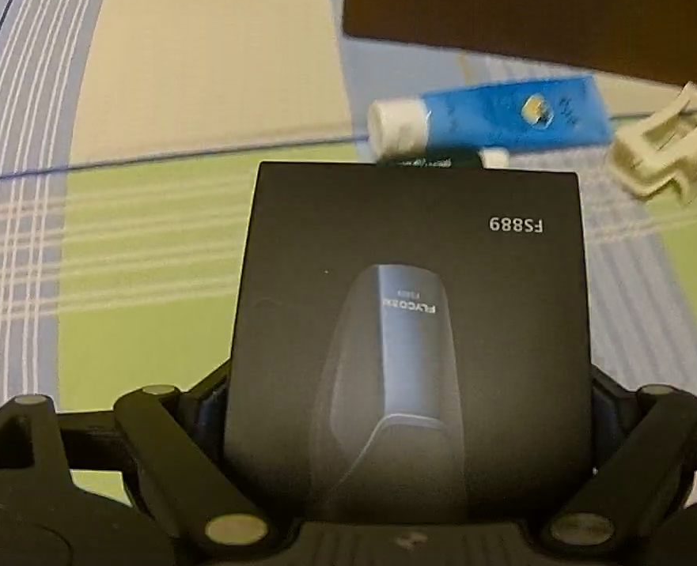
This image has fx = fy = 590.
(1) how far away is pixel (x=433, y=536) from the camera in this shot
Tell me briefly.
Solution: Approximately 63 mm.
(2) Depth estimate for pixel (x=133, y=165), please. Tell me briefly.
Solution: I'd say 273 mm.
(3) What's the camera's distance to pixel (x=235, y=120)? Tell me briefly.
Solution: About 288 mm from the camera.
